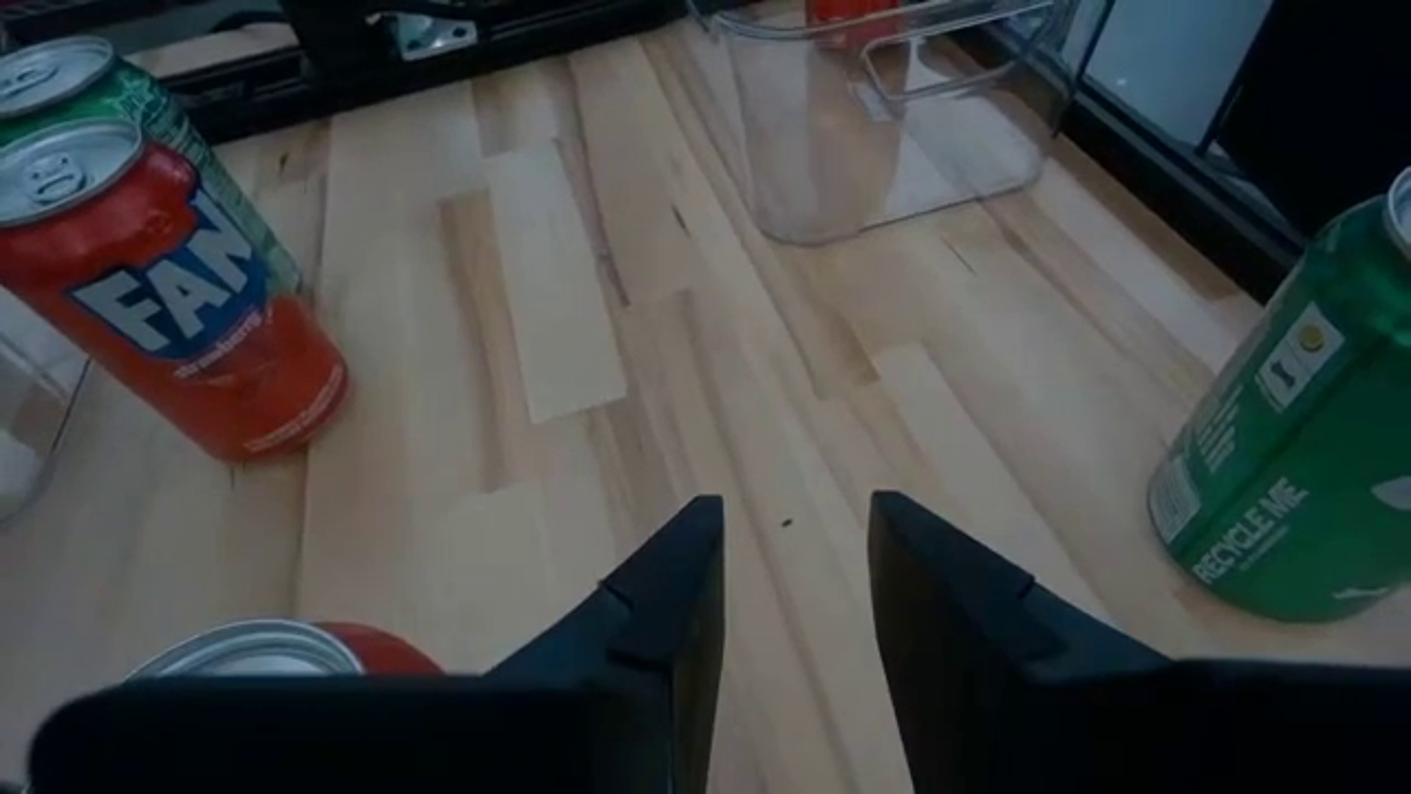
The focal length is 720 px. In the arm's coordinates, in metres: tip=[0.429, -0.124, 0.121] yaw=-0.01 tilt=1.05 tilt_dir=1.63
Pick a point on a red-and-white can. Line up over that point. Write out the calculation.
Red-and-white can: pixel (252, 647)
Spot straight below the gripper: (802, 739)
Gap right in the image ≈ -0.087 m
Gap up in the image ≈ -0.013 m (measured parallel to the ground, though from here the point appears above the landing spot)
Image right, in the arm's axes = (cos(yaw), sin(yaw)) = (cos(-0.01), sin(-0.01)) = (1.000, -0.010)
Image up, in the arm's axes = (-sin(yaw), cos(yaw)) = (0.010, 1.000)
Move = gap right * image right + gap up * image up = -0.087 * (1.000, -0.010) + (-0.013) * (0.010, 1.000) = (-0.087, -0.012) m
Goal = tip + move = (0.429, -0.124) + (-0.087, -0.012) = (0.342, -0.136) m
Distance to move = sqrt((-0.087)^2 + (-0.012)^2) = 0.088 m
Lined up already (within 0.02 m)? 0.088 >= 0.02, so no
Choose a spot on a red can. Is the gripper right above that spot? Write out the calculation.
Red can: pixel (128, 261)
Spot straight below the gripper: (802, 739)
Gap right in the image ≈ -0.192 m
Gap up in the image ≈ 0.114 m
Image right, in the arm's axes = (cos(yaw), sin(yaw)) = (cos(-0.01), sin(-0.01)) = (1.000, -0.010)
Image up, in the arm's axes = (-sin(yaw), cos(yaw)) = (0.010, 1.000)
Move = gap right * image right + gap up * image up = -0.192 * (1.000, -0.010) + 0.114 * (0.010, 1.000) = (-0.191, 0.116) m
Goal = tip + move = (0.429, -0.124) + (-0.191, 0.116) = (0.238, -0.008) m
Distance to move = sqrt((-0.191)^2 + 0.116^2) = 0.223 m
Lined up (within 0.02 m)? 0.223 >= 0.02, so no
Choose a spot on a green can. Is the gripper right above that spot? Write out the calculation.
Green can: pixel (1282, 484)
Spot straight below the gripper: (802, 739)
Gap right in the image ≈ 0.121 m
Gap up in the image ≈ 0.038 m
Image right, in the arm's axes = (cos(yaw), sin(yaw)) = (cos(-0.01), sin(-0.01)) = (1.000, -0.010)
Image up, in the arm's axes = (-sin(yaw), cos(yaw)) = (0.010, 1.000)
Move = gap right * image right + gap up * image up = 0.121 * (1.000, -0.010) + 0.038 * (0.010, 1.000) = (0.121, 0.037) m
Goal = tip + move = (0.429, -0.124) + (0.121, 0.037) = (0.550, -0.087) m
Distance to move = sqrt(0.121^2 + 0.037^2) = 0.127 m
Lined up (within 0.02 m)? 0.127 >= 0.02, so no
